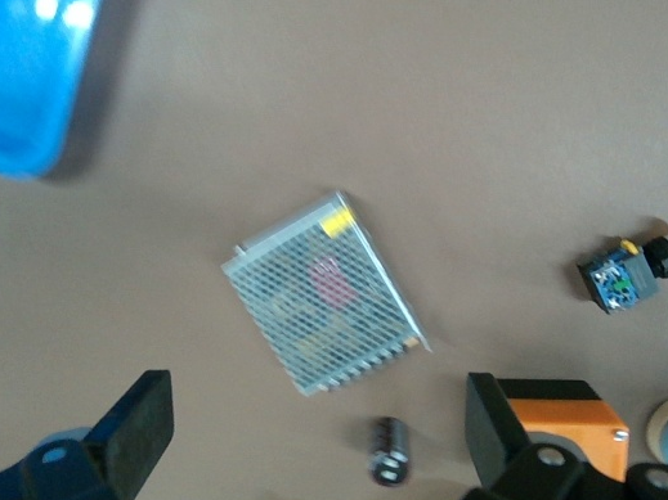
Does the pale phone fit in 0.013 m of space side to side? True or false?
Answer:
Can't see any pale phone
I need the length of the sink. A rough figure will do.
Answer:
Not in the image
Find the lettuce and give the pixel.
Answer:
Lettuce not visible
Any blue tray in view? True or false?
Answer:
True
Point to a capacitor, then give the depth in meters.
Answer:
(388, 451), 0.35 m
